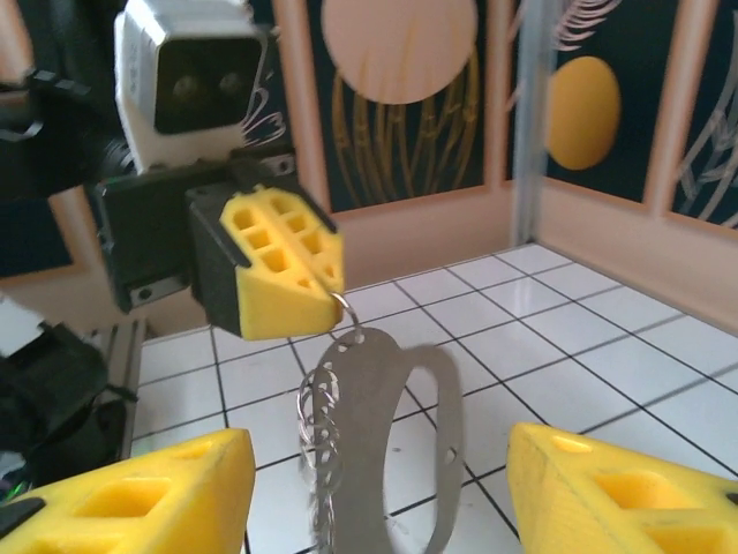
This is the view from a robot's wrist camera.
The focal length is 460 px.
From the surface at (566, 417) to the surface at (62, 181) it is 47.1 cm.
Measured from the camera, the closer of the surface at (62, 181) and the surface at (340, 127) is the surface at (62, 181).
Checking the surface at (510, 307) against the surface at (428, 234), the one with less depth is the surface at (510, 307).
Of the surface at (566, 417) and the surface at (475, 57), the shallower in depth is the surface at (566, 417).
The surface at (22, 515) sits 6.1 cm from the camera.
The vector from the surface at (22, 515) to the surface at (510, 307) has a length of 65.4 cm.
